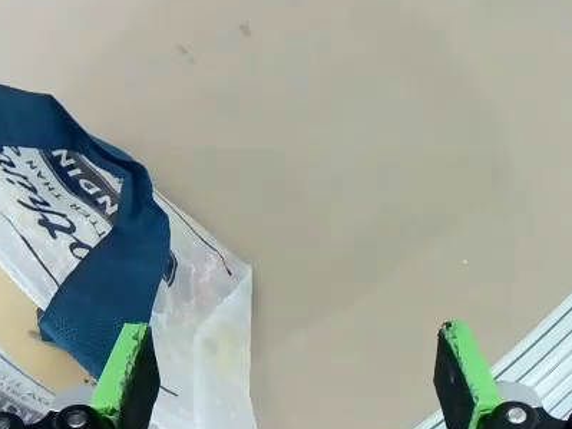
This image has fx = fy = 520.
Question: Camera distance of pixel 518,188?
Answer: It's roughly 0.472 meters from the lens.

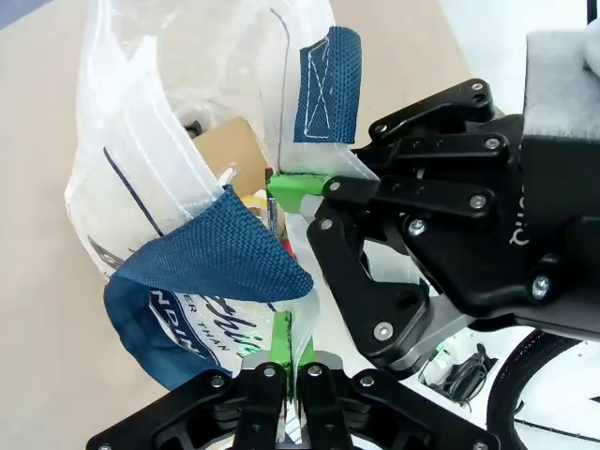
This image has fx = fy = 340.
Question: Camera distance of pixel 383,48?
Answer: It's roughly 0.462 meters from the lens.

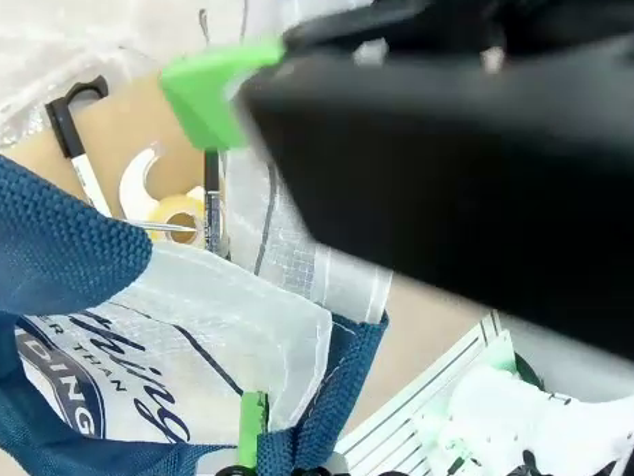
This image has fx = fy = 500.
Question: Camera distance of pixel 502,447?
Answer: It's roughly 0.636 meters from the lens.

